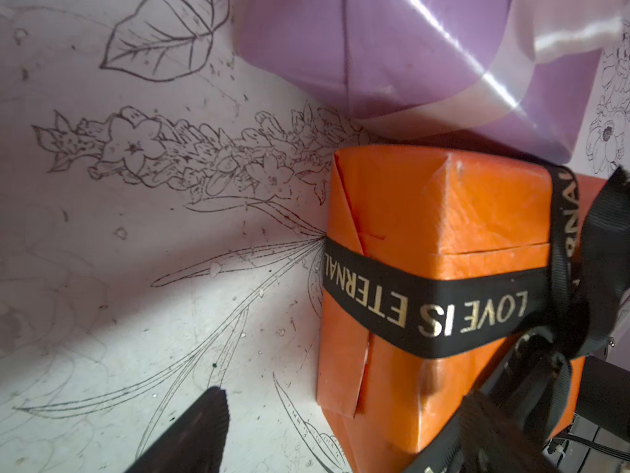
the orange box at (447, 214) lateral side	right
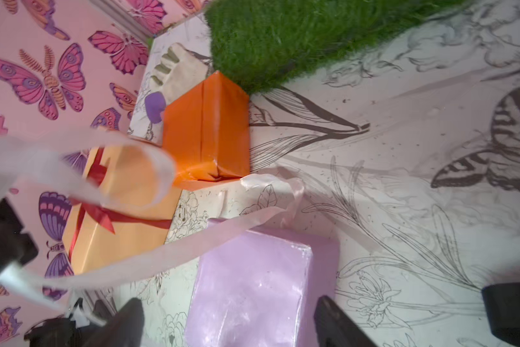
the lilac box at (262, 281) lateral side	right
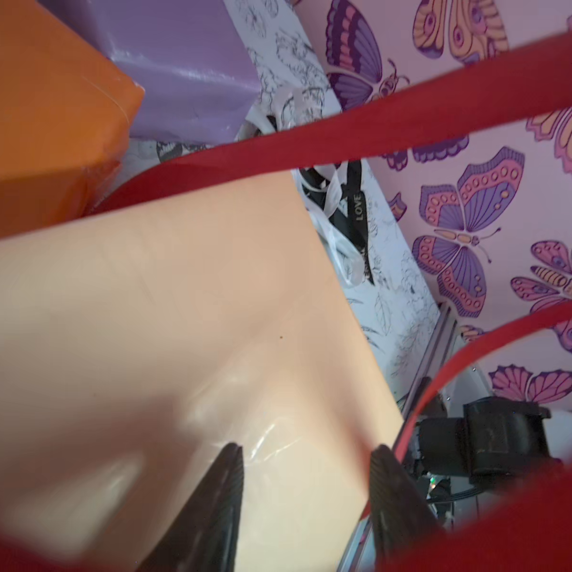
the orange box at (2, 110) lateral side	left
